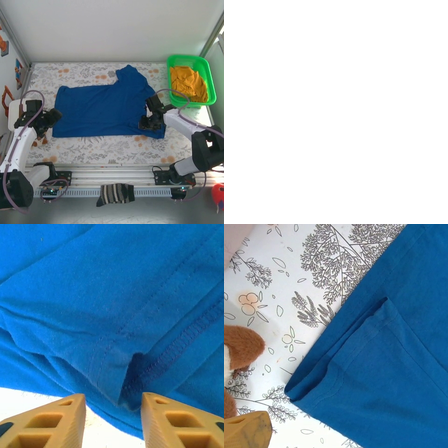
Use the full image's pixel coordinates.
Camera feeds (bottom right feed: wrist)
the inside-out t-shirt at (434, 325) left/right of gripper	right
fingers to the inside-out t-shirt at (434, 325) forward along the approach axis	13.1 centimeters
